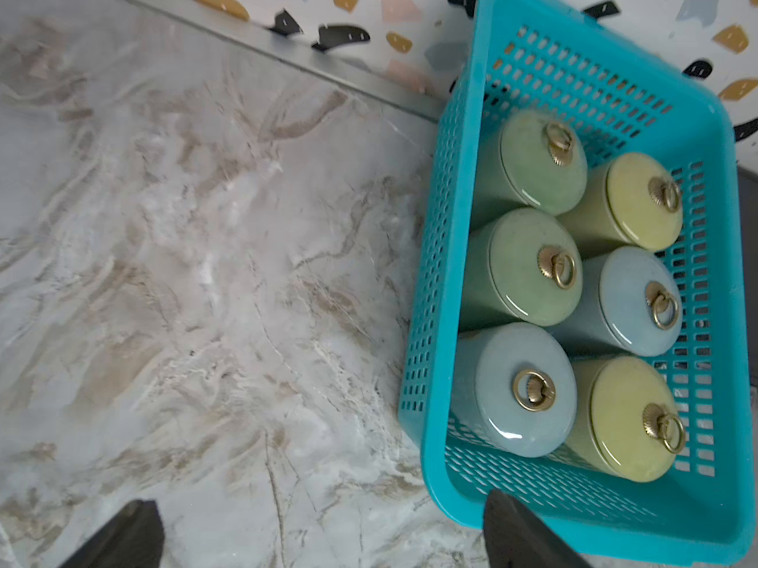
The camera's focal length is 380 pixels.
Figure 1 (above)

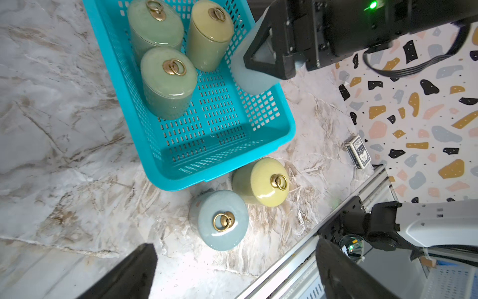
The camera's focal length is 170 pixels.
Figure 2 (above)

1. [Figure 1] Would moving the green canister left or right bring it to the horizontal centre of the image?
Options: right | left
left
